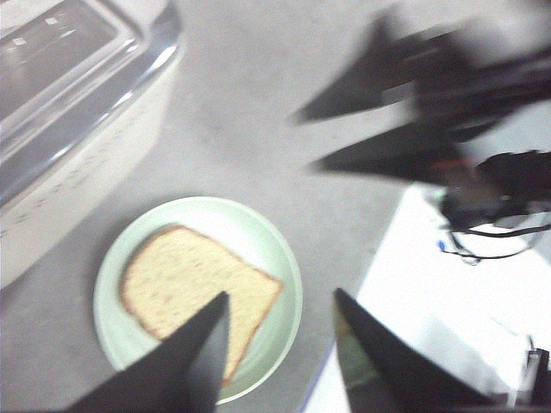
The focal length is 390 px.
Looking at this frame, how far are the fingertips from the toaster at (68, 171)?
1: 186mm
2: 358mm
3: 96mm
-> 1: 186mm
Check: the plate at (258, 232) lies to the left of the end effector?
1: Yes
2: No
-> 1: Yes
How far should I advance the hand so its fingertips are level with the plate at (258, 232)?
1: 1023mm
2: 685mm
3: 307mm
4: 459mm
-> 3: 307mm
